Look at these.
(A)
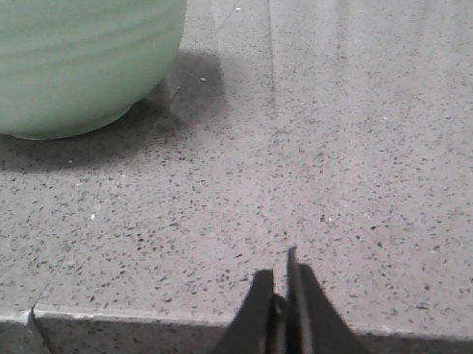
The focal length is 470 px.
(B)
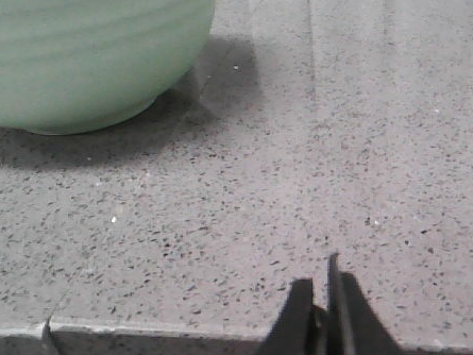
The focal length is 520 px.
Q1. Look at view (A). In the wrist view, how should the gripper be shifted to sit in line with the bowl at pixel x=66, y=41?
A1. Move 4.1 in to the left and 2.0 in up to align with the bowl at pixel x=66, y=41.

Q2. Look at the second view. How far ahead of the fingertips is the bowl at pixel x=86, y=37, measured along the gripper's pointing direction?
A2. I'd say 5.4 in.

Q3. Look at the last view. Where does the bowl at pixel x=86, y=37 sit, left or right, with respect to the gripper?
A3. My answer: left.

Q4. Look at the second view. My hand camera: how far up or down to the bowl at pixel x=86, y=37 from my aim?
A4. Estimate: 1.8 in up.

